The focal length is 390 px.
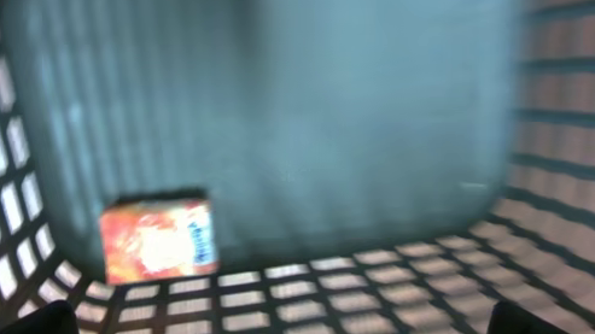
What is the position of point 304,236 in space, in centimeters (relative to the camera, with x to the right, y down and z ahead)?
(0.5, 5.7, 31.8)

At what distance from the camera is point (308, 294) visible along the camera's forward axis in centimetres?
26.9

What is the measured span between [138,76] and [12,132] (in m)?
0.085

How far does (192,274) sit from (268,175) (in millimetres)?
92

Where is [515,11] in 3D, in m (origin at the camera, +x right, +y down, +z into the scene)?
(0.165, -0.118, 0.311)

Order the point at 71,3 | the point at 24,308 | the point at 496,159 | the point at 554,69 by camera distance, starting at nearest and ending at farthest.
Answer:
the point at 24,308, the point at 71,3, the point at 554,69, the point at 496,159

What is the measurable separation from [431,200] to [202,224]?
0.193 metres

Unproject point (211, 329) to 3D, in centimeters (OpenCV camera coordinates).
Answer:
(-5.4, 10.2, 23.7)

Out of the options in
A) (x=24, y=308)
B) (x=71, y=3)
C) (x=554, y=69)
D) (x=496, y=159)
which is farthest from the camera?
(x=496, y=159)

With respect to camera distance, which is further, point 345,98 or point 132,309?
point 345,98

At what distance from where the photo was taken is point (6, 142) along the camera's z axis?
0.226m

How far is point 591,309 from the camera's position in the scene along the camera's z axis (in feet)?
0.783

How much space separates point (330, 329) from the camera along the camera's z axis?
239mm

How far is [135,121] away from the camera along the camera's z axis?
270 mm

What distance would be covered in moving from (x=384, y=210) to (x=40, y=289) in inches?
10.11

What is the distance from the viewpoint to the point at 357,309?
0.840ft

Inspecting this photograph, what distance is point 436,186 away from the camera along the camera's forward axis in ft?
1.111

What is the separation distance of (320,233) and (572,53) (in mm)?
215

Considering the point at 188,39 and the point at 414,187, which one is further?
the point at 414,187

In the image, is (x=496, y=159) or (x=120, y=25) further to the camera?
(x=496, y=159)

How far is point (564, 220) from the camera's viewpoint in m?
0.275

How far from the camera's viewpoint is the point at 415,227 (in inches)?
13.37

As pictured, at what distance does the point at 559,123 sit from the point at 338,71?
15.7 centimetres
